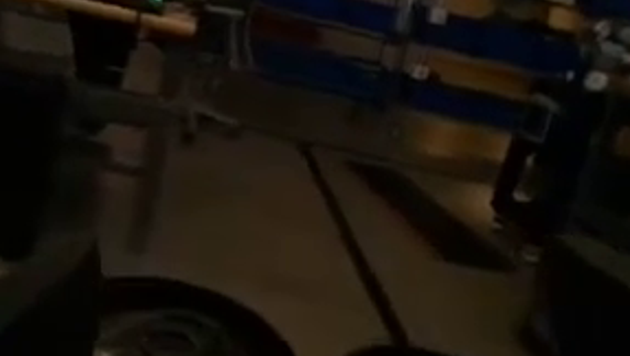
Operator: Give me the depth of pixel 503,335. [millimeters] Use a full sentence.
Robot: Measured from the camera, pixel 503,335 is 2652 mm away.
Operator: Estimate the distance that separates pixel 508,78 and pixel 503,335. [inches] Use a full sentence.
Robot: Pixel 508,78 and pixel 503,335 sit about 105.5 in from each other.
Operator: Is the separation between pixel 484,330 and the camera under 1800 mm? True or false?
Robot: False
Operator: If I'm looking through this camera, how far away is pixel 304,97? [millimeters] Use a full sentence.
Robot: Seen from the camera, pixel 304,97 lies at a depth of 4744 mm.
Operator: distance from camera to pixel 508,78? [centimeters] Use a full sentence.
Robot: Along the camera's viewing axis, pixel 508,78 is 494.8 cm out.
